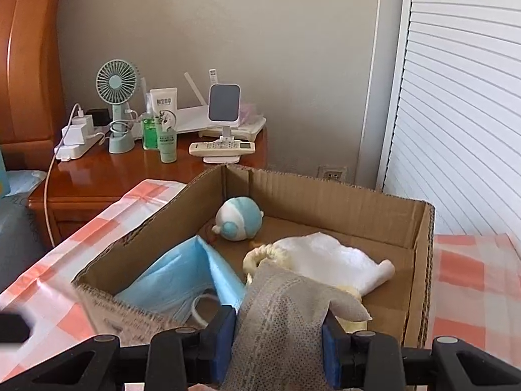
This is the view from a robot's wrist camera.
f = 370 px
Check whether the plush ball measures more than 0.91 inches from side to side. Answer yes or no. Yes.
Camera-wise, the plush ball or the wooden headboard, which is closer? plush ball
